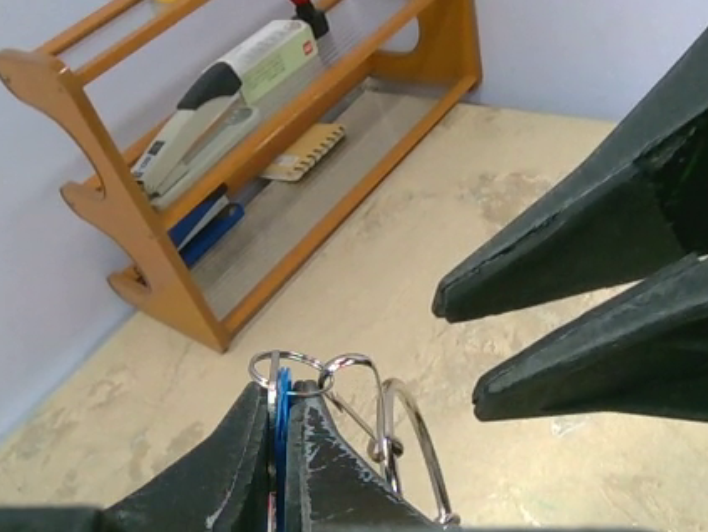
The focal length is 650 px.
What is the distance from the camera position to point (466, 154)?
746 millimetres

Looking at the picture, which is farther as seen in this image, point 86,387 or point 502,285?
point 86,387

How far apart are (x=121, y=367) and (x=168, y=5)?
357mm

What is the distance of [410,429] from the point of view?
1.682 feet

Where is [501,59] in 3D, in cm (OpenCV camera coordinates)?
(17.9, -25.1, 81.0)

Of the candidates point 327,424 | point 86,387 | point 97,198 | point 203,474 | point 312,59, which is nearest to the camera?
point 203,474

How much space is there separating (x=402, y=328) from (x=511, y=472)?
164 millimetres

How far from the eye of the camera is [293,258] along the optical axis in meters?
0.679

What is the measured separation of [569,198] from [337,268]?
0.542 m

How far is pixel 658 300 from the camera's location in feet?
0.372

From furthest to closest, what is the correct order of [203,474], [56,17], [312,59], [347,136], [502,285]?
[347,136], [312,59], [56,17], [502,285], [203,474]

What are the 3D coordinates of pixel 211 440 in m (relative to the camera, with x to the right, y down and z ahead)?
(-0.023, 0.028, 0.102)

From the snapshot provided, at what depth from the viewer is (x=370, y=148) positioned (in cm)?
81.1

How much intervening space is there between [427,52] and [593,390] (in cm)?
78.6

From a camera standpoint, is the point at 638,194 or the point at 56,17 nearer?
the point at 638,194

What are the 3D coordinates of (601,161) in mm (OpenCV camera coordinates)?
(49, -20, 131)

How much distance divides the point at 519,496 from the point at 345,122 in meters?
0.559

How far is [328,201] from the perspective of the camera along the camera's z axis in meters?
0.757

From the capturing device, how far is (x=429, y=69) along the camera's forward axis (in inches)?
34.44

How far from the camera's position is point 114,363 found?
66.1cm

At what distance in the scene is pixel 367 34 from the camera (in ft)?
2.311

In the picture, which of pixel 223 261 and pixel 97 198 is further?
pixel 223 261

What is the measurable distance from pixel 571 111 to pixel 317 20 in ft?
1.054
